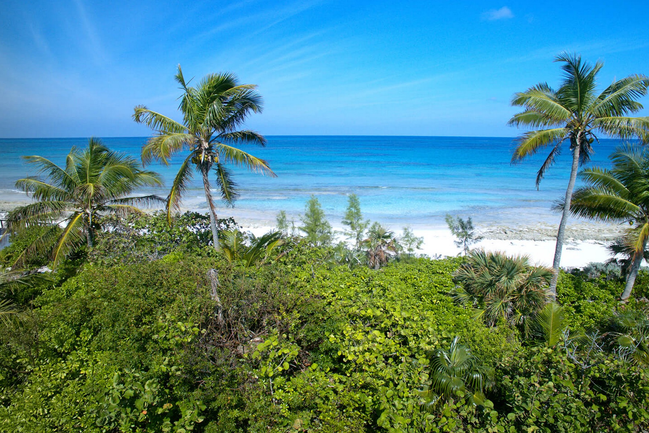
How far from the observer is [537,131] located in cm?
932

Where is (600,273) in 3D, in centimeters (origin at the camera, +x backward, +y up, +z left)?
(-1284, -208, -1007)

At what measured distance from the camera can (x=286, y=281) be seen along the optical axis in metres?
7.21

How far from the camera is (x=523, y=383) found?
4561 millimetres

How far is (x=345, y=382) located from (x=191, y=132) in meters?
7.41

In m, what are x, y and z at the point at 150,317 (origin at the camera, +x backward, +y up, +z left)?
(-6.11, -1.69, 2.89)

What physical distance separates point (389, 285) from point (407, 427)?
312 cm

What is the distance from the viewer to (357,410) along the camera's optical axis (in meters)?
4.85

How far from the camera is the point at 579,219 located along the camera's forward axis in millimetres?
24820

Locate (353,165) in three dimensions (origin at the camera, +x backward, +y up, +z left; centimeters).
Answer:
(-6072, 848, -492)

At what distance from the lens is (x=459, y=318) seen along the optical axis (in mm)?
7112

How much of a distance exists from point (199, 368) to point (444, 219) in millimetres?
22930

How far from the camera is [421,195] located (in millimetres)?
34677

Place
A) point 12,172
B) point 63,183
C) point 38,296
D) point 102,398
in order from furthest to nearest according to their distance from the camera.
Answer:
point 12,172 → point 63,183 → point 38,296 → point 102,398

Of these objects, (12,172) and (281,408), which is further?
(12,172)

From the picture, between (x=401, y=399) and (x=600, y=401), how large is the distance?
2787mm

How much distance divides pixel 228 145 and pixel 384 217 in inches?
701

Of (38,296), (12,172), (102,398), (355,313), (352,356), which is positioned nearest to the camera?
(102,398)

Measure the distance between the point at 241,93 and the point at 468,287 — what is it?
7693 millimetres

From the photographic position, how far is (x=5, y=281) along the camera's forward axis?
7.27 meters

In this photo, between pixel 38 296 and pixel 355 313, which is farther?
pixel 38 296

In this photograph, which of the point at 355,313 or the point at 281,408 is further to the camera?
the point at 355,313

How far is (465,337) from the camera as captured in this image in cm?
632
